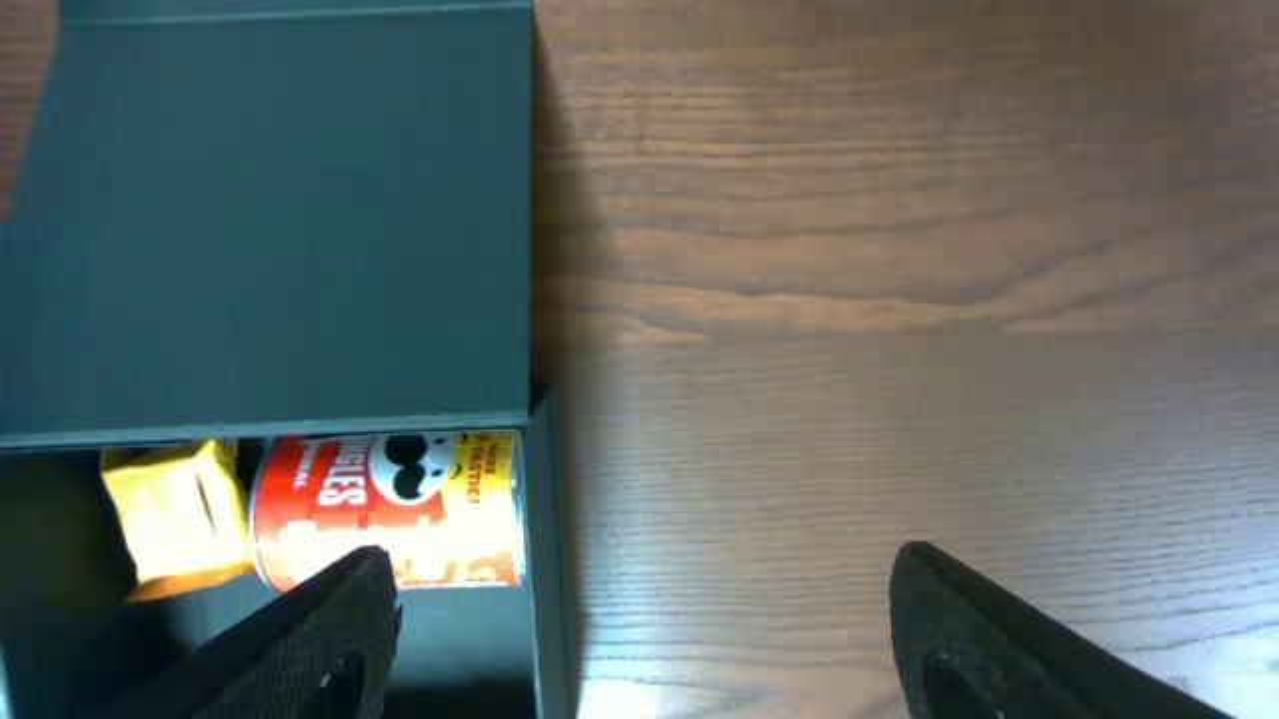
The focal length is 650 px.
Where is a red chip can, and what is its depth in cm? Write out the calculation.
Location: (406, 492)
Endpoints: (250, 513), (518, 507)
Apparent span = √((518 − 250)² + (513 − 507)²) = 268 px
True span ≈ 9.7 cm
Distance from the camera = focal length × true span / apparent span = 650 × 9.7 / 268 = 23.5 cm
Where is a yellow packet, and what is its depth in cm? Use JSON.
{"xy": [174, 490], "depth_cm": 27.0}
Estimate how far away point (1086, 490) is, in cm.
31.6
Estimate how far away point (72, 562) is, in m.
0.257
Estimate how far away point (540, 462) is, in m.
0.259
